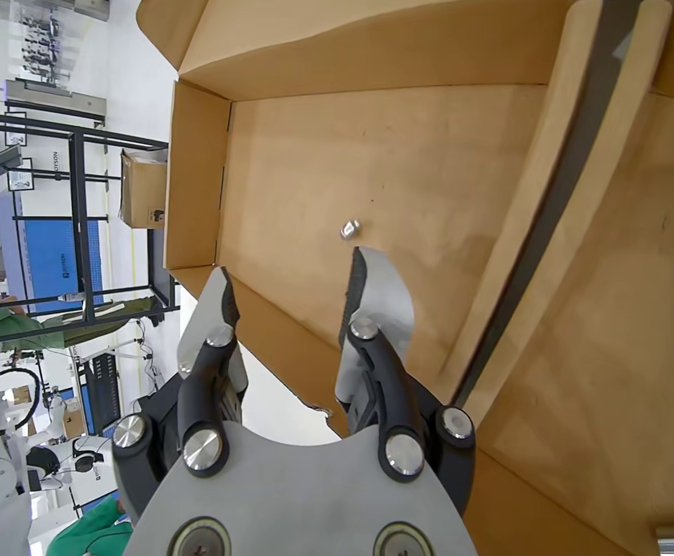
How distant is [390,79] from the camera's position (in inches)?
6.76

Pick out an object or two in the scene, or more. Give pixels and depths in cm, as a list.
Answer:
- small silver bolt (348,228): 21.5 cm

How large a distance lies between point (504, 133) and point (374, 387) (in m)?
0.153

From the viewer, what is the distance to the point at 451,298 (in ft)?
0.584

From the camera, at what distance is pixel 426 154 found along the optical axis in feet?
0.582

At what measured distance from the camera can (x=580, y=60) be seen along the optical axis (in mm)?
79

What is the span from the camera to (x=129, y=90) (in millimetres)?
2380

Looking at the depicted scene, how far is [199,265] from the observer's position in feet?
1.114

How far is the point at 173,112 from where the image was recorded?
10.07 inches

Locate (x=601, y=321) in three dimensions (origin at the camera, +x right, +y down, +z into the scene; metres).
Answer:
(0.127, 0.021, 0.135)

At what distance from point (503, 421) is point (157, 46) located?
41.0cm

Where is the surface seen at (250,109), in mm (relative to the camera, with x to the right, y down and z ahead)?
(-95, -179, 280)

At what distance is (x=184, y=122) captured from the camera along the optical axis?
0.267 m

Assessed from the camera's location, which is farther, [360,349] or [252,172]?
[252,172]

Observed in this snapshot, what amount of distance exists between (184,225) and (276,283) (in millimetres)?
135

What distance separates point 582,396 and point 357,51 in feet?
0.726

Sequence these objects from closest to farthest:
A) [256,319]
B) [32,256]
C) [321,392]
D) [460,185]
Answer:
[460,185] < [321,392] < [256,319] < [32,256]

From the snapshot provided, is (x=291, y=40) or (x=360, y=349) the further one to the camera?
(x=291, y=40)
